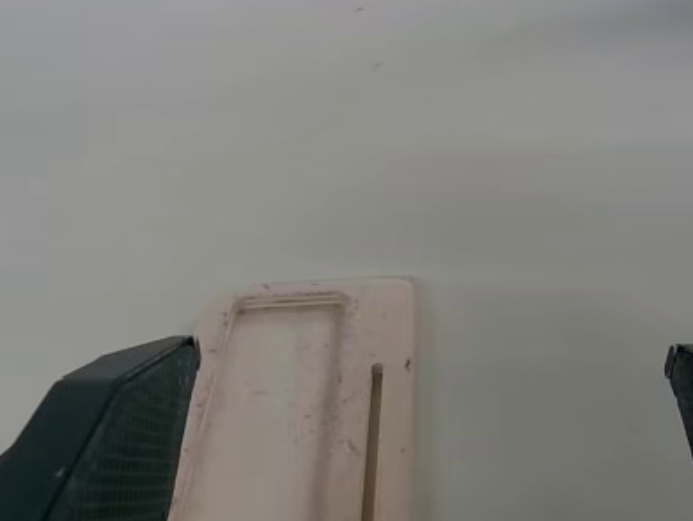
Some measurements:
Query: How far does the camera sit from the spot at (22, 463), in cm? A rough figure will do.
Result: 6
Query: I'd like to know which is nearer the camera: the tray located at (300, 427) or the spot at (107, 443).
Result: spot at (107, 443)
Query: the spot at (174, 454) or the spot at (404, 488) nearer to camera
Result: spot at (174, 454)
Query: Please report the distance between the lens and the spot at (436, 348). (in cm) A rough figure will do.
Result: 17
